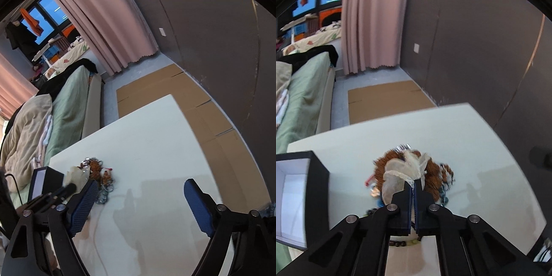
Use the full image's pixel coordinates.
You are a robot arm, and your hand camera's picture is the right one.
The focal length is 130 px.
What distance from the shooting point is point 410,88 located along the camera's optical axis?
1.192 metres

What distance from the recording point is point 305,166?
0.131 m

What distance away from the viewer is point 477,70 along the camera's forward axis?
23.27 inches

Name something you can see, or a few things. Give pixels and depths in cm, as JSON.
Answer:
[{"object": "sheer pouch", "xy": [405, 170], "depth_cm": 12.6}]

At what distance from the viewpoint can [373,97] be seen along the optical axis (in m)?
1.045

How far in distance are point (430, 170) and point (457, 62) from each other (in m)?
0.796

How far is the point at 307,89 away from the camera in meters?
0.360

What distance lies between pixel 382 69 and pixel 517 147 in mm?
1622

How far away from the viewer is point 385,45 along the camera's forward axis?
46.78 inches

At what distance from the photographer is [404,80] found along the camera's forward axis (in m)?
1.293

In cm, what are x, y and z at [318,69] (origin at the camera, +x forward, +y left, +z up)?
(51.9, 53.4, 40.6)

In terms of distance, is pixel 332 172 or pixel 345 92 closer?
pixel 332 172

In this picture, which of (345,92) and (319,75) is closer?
(319,75)

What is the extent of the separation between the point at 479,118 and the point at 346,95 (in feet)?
3.725

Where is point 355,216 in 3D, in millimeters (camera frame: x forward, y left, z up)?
(63, 35, -47)

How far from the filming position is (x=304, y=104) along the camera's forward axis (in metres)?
0.333

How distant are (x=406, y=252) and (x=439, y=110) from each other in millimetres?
270

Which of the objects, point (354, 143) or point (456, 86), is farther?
point (456, 86)
